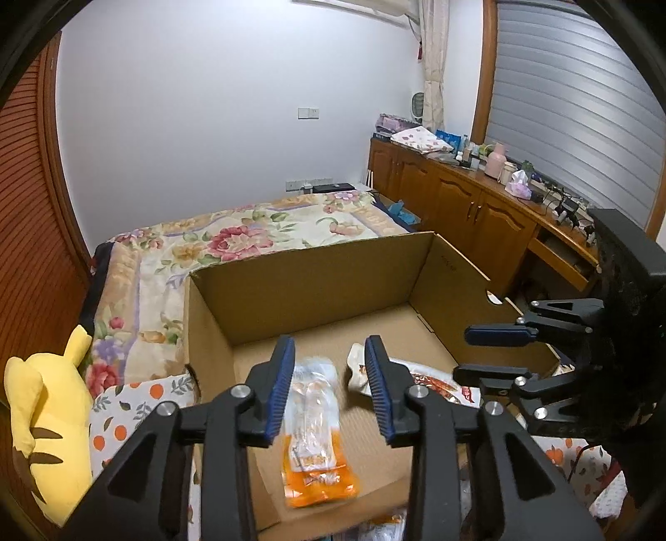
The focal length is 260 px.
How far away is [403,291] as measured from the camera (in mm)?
367

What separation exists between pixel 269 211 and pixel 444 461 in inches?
48.74

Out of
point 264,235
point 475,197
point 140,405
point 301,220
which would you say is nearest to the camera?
point 140,405

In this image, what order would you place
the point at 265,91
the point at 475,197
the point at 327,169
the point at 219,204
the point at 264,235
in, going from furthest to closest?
1. the point at 327,169
2. the point at 219,204
3. the point at 265,91
4. the point at 475,197
5. the point at 264,235

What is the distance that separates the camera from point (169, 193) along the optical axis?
1547 mm

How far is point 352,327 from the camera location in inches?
13.51

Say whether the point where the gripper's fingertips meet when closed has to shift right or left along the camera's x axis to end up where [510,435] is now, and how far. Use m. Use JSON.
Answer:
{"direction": "right", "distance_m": 0.054}

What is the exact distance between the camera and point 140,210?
58.81 inches

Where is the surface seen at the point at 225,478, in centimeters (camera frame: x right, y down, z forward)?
(-2.5, 4.8, 4.3)

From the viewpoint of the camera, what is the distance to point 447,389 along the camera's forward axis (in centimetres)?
25.3

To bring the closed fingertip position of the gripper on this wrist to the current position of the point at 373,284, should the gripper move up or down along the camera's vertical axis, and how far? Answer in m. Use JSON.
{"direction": "up", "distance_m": 0.023}

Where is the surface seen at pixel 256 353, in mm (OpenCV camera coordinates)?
(-92, 95, 297)

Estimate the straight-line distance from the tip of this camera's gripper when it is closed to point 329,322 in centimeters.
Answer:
21.3

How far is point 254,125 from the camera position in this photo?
5.066 ft

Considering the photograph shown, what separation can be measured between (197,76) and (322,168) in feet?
4.131

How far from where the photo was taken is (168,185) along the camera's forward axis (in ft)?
4.943

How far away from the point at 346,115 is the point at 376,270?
6.352 feet

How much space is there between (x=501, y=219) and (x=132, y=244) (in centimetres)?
177.3

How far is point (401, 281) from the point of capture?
352mm

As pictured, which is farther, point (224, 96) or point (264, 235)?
point (224, 96)

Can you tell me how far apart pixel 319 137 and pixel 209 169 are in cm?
87.7

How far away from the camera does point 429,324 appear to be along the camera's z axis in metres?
0.349

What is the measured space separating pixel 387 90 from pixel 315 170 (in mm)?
975

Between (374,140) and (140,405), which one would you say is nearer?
(140,405)

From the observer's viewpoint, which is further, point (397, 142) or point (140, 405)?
point (397, 142)

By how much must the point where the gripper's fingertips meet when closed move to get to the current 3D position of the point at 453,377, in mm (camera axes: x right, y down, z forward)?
(85, 36, 23)

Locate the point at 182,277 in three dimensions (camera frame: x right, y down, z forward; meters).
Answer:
(-0.519, 0.004, 0.793)
